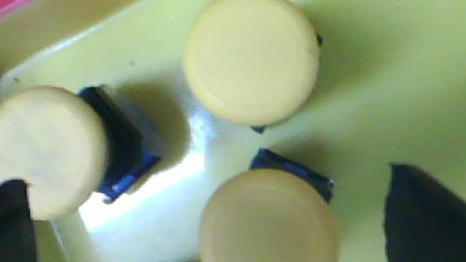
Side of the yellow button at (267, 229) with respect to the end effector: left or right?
Easy: right.
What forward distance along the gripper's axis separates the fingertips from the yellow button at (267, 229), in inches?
Roughly 1.6 in ahead of the tips.
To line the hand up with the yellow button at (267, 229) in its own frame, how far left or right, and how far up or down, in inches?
Shift 0.5 in to the right and 1.3 in down.
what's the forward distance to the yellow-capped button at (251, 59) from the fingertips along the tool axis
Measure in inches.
About 2.5 in, forward only.
